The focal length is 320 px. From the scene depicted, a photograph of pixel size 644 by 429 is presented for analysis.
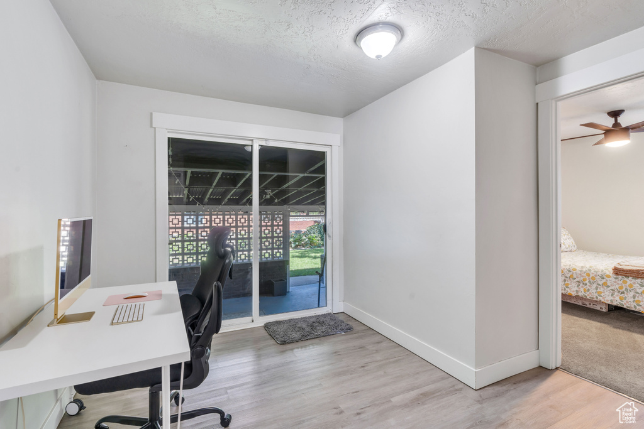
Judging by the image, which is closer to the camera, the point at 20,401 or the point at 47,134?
the point at 20,401

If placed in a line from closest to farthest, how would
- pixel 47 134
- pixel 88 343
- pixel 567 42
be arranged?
1. pixel 88 343
2. pixel 47 134
3. pixel 567 42

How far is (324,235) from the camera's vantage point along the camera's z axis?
154 inches

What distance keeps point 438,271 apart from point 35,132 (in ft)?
8.86

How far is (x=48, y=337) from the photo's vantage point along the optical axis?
4.28 feet

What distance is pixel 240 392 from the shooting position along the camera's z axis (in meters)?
2.22

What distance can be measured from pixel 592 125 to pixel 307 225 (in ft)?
11.0

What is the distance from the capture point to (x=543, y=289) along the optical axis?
8.34ft

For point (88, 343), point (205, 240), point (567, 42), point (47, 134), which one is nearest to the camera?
point (88, 343)

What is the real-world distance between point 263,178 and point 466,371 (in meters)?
2.62

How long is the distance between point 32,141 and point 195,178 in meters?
1.70

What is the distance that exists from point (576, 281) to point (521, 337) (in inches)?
83.4

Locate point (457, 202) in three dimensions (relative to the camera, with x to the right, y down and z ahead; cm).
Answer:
(102, -9, 241)

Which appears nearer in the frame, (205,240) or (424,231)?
(424,231)

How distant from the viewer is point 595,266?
387 cm

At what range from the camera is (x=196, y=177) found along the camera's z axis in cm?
325

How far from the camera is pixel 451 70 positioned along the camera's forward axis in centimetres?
244

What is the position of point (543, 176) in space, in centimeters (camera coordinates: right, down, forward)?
(173, -30, 250)

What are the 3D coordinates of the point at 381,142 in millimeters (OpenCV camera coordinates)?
(603, -733, 3244)

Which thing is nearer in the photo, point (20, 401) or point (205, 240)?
point (20, 401)

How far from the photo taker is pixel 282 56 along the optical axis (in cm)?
239

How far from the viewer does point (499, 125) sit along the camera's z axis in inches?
93.4

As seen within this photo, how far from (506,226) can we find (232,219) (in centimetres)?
256
